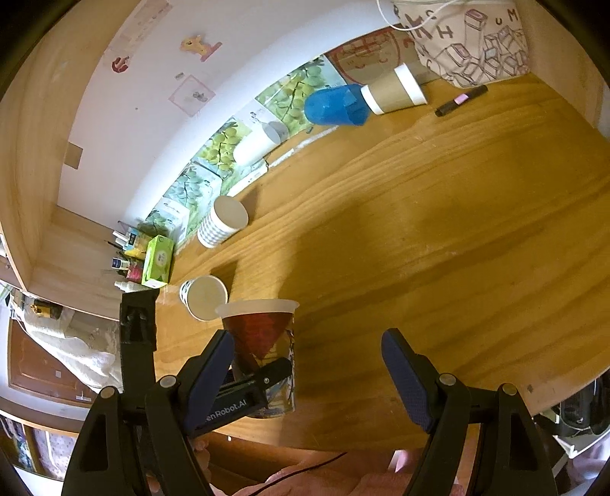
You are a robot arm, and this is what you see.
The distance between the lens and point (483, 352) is 15 centimetres.
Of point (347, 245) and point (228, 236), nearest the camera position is point (347, 245).
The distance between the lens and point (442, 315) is 19 centimetres.
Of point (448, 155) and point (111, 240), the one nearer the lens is point (448, 155).
